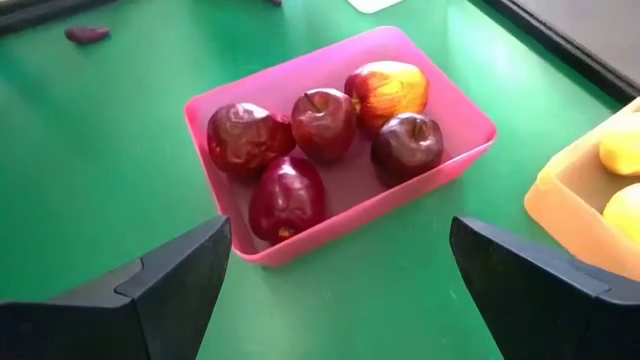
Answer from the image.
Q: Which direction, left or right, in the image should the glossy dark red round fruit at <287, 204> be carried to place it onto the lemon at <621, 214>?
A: Right
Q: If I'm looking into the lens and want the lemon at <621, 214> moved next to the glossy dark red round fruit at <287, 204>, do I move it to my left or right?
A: Right
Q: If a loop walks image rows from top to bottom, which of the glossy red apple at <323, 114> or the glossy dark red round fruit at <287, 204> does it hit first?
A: The glossy red apple
